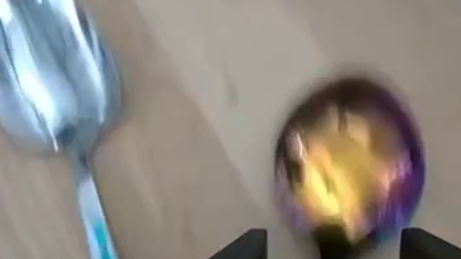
If the iridescent spoon @ (350, 180) were moved slightly leftward in the frame, would it get farther from the teal handle @ (105, 249) in the image? no
In a swap of the teal handle @ (105, 249) and the iridescent spoon @ (350, 180), is the teal handle @ (105, 249)'s trip across the image toward the left or right? right
